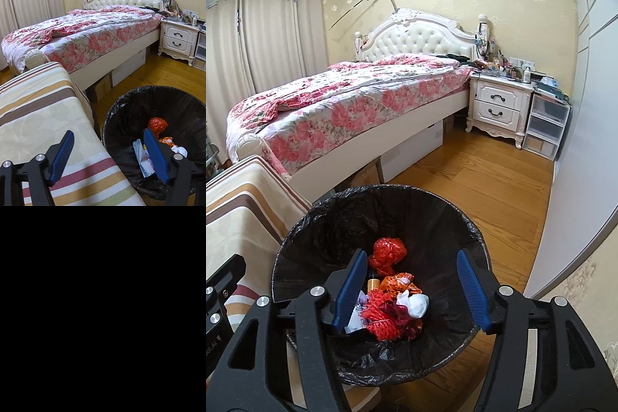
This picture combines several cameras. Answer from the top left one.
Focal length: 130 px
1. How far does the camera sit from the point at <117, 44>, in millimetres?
877
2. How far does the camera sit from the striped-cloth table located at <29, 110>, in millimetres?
196
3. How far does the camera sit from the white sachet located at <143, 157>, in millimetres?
248
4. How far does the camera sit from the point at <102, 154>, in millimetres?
136
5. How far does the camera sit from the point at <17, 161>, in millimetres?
128
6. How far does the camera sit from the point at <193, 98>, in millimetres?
261
